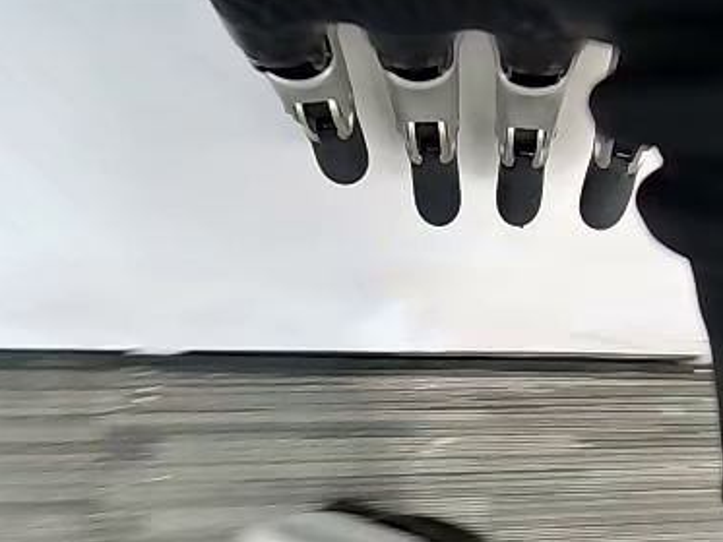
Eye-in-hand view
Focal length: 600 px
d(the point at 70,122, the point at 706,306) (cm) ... 27.8
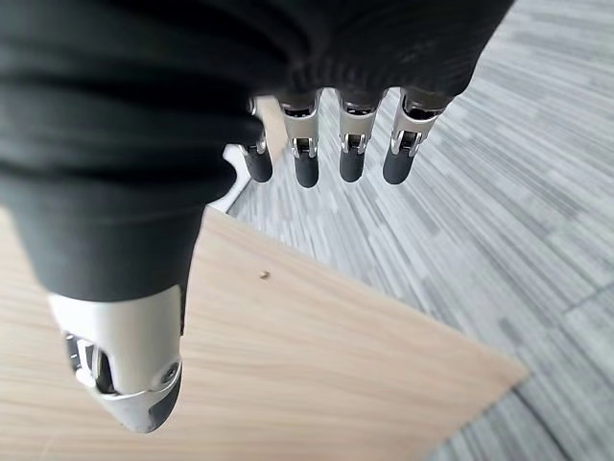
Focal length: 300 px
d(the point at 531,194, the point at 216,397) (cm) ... 81.5
